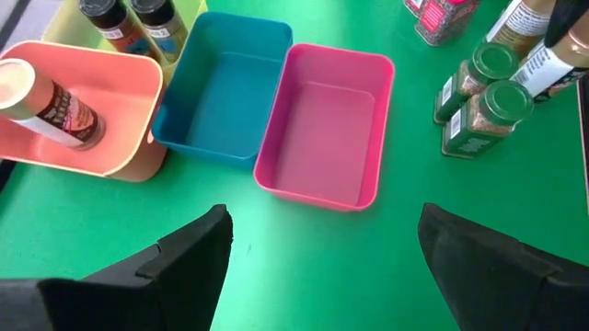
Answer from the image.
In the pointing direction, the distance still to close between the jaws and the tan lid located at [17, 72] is 22.4 cm.
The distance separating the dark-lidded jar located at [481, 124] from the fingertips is 26.5 cm.
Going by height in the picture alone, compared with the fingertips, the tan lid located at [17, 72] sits higher.
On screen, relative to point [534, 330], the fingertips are higher.
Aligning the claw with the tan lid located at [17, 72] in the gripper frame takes 30.1 cm left and 4.5 cm up.
